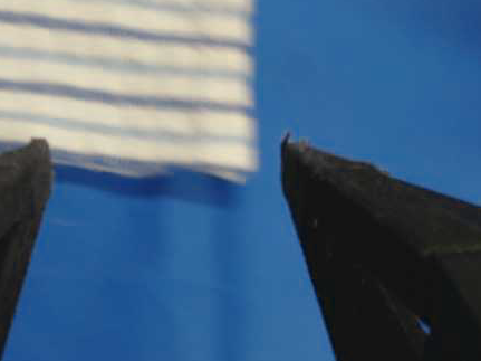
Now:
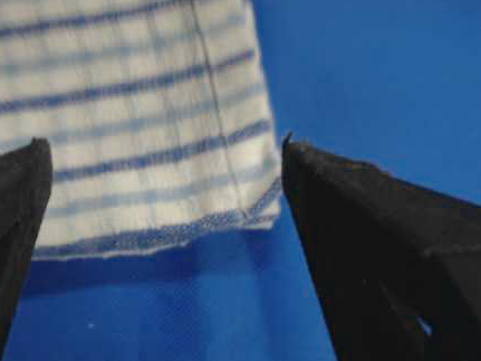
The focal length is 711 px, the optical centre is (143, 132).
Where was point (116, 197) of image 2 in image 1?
[108, 128]
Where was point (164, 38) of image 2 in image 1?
[169, 6]
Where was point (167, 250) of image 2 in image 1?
[140, 185]
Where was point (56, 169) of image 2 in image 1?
[59, 94]
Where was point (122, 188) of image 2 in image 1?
[114, 121]
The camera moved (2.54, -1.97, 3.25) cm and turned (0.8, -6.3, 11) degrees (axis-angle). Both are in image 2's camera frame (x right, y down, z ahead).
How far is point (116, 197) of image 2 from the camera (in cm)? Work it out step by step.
In image 1: (108, 128)
Lens distortion: small
With the camera's turn undone = (108, 128) rotated by (-0.8, 6.3, -11) degrees = (187, 137)
Parallax in x = 187 - 116 = 71 px
Pixels from centre = 187 - 143 = 44 px
Depth = (focal length · move right - pixels from centre · move ahead) / parallax = (711 · 2.54 - 44 · 3.25) / 71 = (1805.94 - 143) / 71 = 1662.94 / 71 = 23.4 cm
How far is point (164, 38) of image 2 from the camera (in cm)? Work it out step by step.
In image 1: (169, 6)
Lens distortion: small
With the camera's turn undone = (169, 6) rotated by (-0.8, 6.3, -11) degrees = (223, 5)
Parallax in x = 223 - 164 = 59 px
Pixels from centre = 223 - 143 = 80 px
Depth = (focal length · move right - pixels from centre · move ahead) / parallax = (711 · 2.54 - 80 · 3.25) / 59 = (1805.94 - 260) / 59 = 1545.94 / 59 = 26.2 cm
